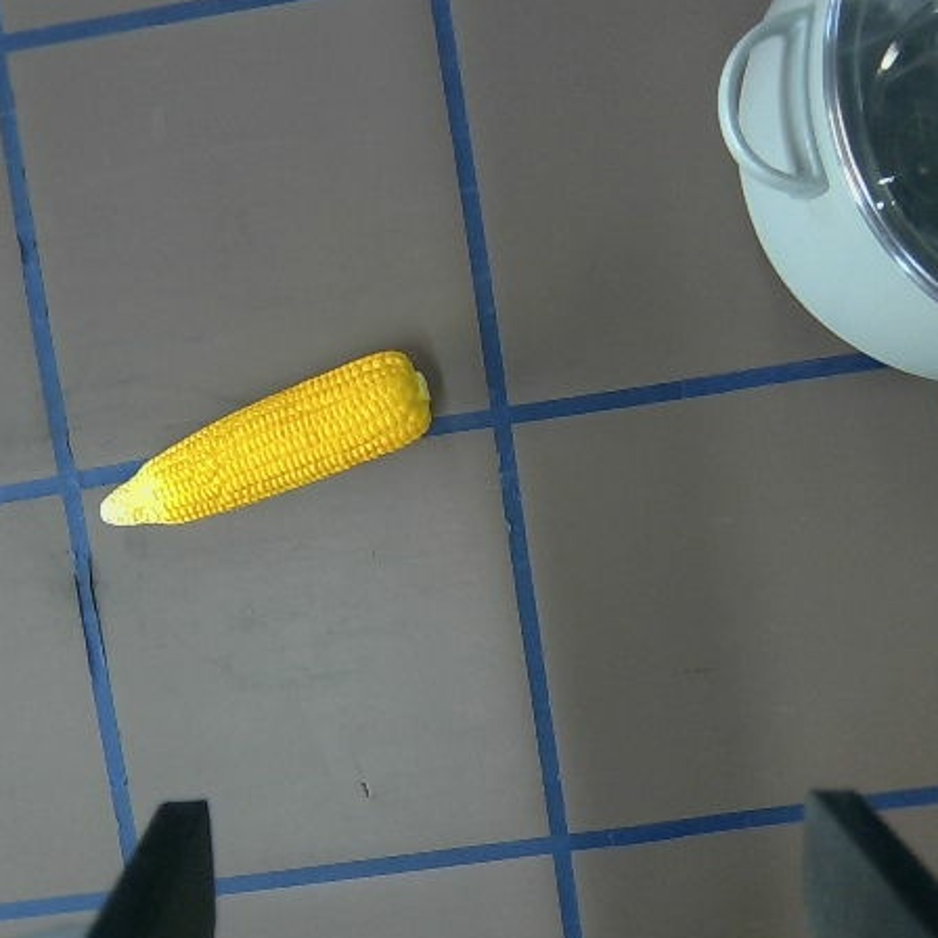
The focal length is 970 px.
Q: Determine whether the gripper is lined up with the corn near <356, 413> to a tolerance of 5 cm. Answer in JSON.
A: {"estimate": false}
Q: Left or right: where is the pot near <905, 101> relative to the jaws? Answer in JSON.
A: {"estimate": "right"}
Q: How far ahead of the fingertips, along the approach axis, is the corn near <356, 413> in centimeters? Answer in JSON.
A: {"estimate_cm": 32.7}
